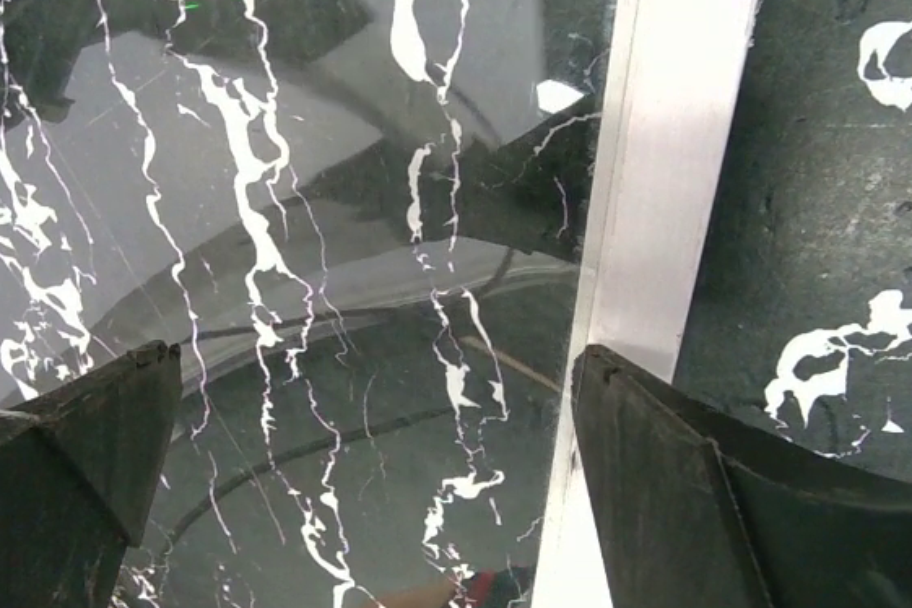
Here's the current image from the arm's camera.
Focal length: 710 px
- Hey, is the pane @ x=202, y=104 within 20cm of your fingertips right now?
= Yep
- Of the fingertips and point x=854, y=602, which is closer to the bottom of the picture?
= Point x=854, y=602
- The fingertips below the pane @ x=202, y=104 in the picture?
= Yep
